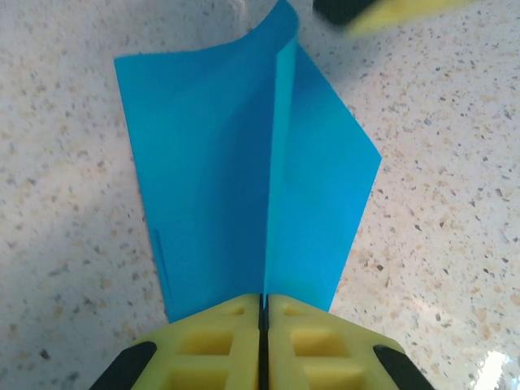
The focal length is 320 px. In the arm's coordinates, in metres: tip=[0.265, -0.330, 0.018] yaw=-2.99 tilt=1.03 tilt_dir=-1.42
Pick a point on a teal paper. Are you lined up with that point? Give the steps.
Teal paper: pixel (257, 166)
Where the gripper would land if lowered vertically: (264, 316)
Error right in the picture ≈ -0.003 m
Error up in the picture ≈ 0.056 m
Picture right, in the arm's axes = (cos(yaw), sin(yaw)) = (cos(-2.99), sin(-2.99)) = (-0.989, -0.151)
Picture up, in the arm's axes = (-sin(yaw), cos(yaw)) = (0.151, -0.989)
Move = error right * picture right + error up * picture up = -0.003 * (-0.989, -0.151) + 0.056 * (0.151, -0.989) = (0.011, -0.055) m
New position = tip + move = (0.265, -0.330) + (0.011, -0.055) = (0.276, -0.385) m
Distance to move = sqrt(0.011^2 + (-0.055)^2) = 0.056 m
Lined up (within 0.02 m)? 0.056 >= 0.02, so no
